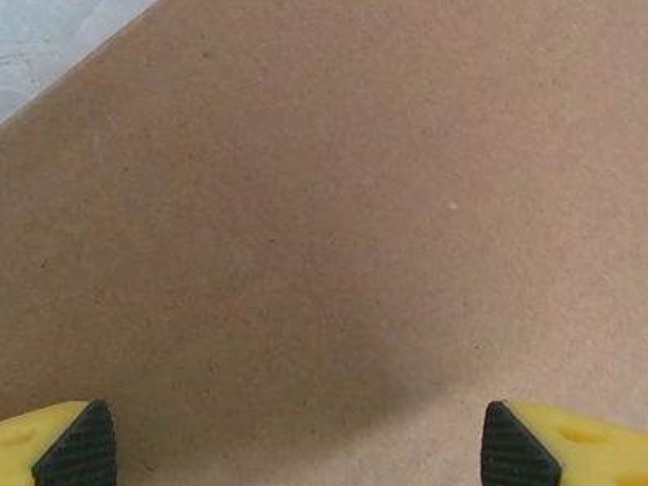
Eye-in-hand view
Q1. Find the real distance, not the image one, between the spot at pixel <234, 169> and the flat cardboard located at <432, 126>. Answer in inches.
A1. 1.8 in.

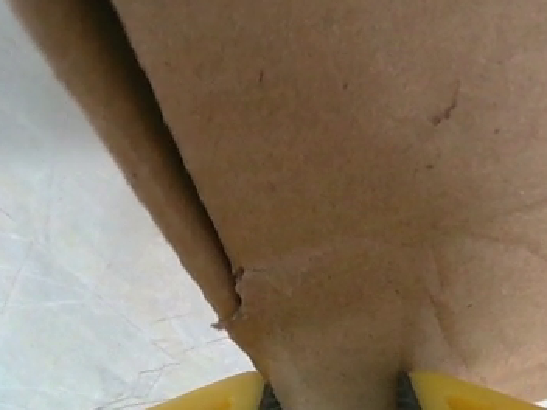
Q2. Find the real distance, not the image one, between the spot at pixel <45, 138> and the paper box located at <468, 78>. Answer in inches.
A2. 3.2 in.

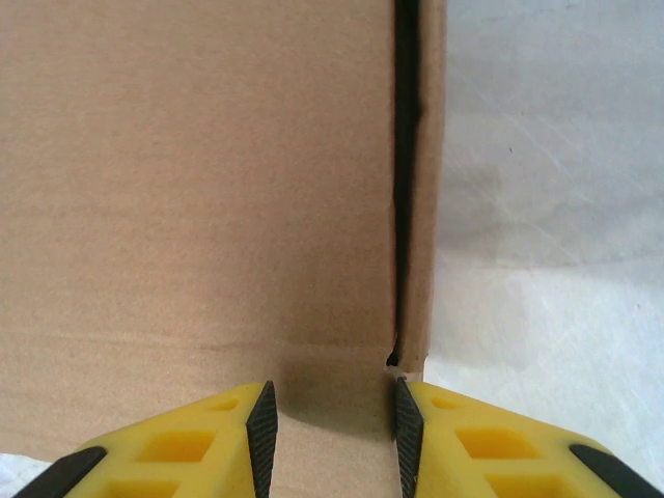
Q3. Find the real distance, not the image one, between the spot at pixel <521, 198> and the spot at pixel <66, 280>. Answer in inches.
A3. 6.5 in.

